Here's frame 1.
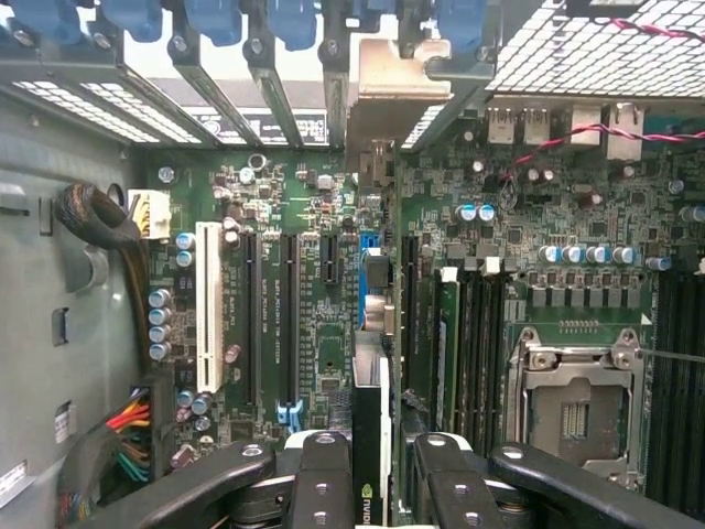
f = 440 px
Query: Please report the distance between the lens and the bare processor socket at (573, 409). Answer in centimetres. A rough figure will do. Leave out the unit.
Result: 24
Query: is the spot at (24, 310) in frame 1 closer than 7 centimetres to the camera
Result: no
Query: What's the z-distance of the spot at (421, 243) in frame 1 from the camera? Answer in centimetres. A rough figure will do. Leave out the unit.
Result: 23
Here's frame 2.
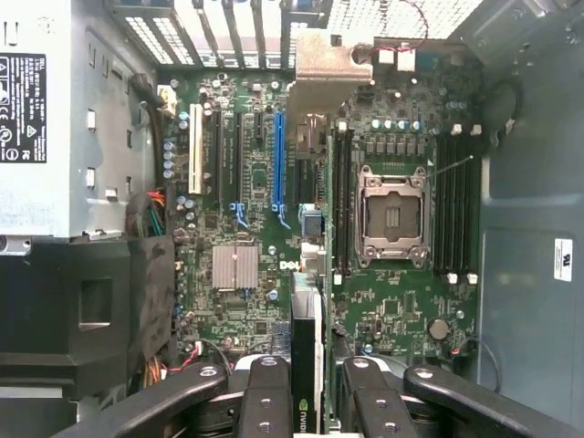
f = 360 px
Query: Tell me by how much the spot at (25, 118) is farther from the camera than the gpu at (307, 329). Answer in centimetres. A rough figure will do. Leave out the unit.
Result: 9
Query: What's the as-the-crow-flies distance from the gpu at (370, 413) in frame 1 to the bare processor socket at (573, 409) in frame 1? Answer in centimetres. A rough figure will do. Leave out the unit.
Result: 17
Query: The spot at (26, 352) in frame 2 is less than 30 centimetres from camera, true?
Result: yes
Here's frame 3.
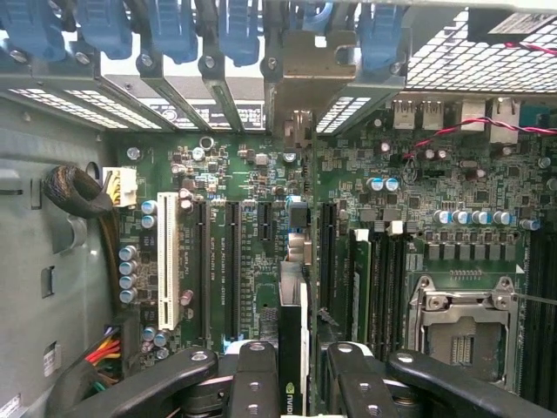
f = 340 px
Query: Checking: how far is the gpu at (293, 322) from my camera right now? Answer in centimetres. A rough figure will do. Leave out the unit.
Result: 12
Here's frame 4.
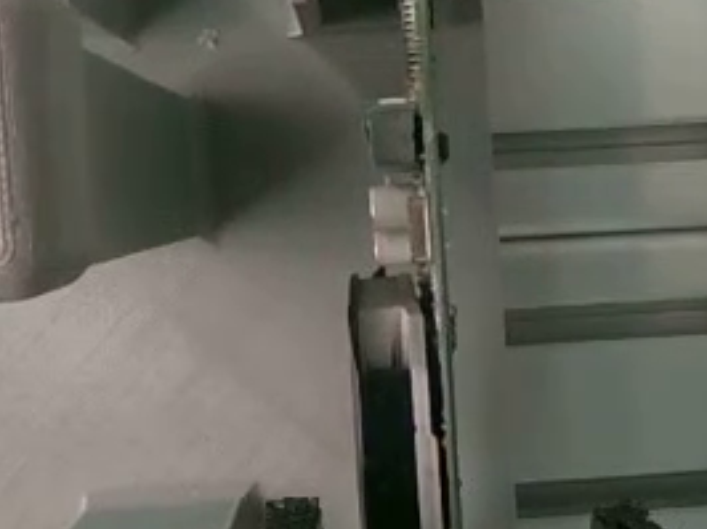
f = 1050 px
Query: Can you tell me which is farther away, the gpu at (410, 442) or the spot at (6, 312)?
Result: spot at (6, 312)
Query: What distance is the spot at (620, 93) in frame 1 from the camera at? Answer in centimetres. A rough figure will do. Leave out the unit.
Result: 19
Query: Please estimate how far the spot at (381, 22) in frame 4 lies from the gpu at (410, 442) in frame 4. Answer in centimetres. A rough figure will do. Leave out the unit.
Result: 10
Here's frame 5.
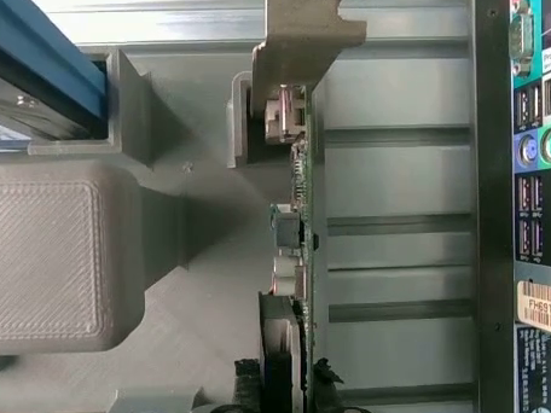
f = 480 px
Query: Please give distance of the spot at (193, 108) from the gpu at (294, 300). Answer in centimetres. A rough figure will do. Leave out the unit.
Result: 11
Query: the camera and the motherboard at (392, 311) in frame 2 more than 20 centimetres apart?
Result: yes
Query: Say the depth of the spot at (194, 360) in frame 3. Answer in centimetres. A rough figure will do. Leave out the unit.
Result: 10
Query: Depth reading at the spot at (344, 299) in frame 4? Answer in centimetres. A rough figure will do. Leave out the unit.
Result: 23
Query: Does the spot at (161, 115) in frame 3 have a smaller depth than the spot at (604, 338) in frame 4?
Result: yes
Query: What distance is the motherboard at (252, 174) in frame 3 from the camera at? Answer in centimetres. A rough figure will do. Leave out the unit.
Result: 22
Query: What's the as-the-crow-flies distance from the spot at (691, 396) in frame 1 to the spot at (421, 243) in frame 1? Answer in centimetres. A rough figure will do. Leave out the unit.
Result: 17
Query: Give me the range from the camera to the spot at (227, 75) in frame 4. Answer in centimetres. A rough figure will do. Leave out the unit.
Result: 23
